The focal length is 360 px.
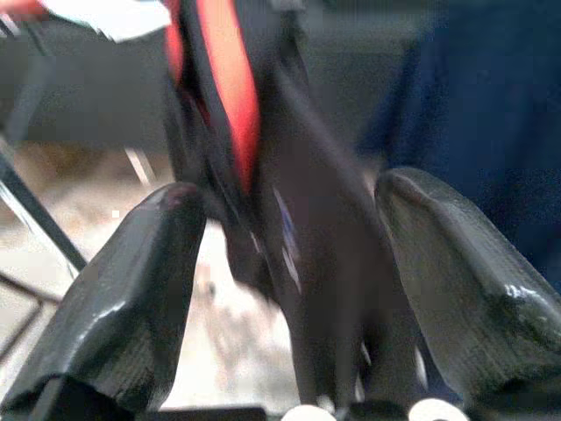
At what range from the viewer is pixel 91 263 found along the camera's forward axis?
6.6 cm

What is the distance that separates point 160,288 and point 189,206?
25 millimetres

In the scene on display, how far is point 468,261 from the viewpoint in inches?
2.47

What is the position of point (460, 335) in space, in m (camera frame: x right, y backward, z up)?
(0.033, -0.066, -0.024)

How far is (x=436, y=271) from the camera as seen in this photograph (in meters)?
0.071

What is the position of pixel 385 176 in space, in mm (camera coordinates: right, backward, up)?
(28, -95, 8)

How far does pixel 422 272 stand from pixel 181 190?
57 mm

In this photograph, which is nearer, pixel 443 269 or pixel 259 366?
pixel 443 269

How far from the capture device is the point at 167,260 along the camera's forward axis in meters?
0.067

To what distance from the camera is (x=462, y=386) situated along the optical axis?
6.7cm

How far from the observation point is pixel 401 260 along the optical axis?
3.44 inches

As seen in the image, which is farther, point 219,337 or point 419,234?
point 219,337

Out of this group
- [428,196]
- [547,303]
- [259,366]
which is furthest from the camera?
[259,366]

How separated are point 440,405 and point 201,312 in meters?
0.923

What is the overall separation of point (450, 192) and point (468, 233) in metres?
0.013

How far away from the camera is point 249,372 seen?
811mm

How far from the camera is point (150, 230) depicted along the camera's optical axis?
0.069 m

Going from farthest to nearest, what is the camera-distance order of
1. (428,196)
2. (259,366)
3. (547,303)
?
(259,366) > (428,196) > (547,303)

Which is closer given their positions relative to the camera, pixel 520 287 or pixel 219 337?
pixel 520 287

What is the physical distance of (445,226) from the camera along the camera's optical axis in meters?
0.068

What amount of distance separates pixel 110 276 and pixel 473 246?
63 millimetres

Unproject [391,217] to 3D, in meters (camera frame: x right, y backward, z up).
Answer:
(0.028, -0.092, -0.003)

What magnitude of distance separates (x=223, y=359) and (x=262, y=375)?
104 mm
